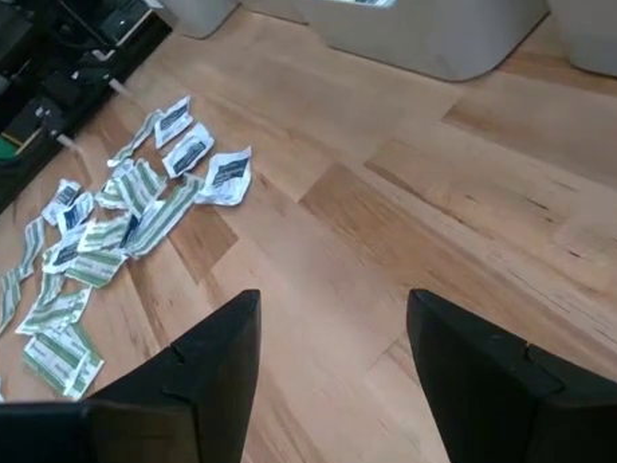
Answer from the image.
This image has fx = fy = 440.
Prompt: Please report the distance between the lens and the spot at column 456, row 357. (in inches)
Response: 3.1 inches

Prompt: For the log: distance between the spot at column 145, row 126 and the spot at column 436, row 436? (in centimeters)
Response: 43.2 centimeters

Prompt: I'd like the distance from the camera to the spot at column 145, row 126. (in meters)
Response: 0.478 meters

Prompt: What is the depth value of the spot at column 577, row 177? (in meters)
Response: 0.195 meters

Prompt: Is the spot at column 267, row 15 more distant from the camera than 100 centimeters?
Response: Nope

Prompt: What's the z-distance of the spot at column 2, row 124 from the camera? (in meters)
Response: 0.856 meters

